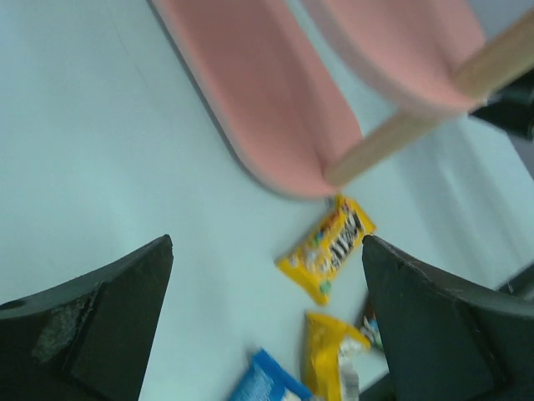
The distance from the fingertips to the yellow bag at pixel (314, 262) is 7.7 inches.
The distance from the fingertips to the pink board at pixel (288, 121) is 10.0 inches.
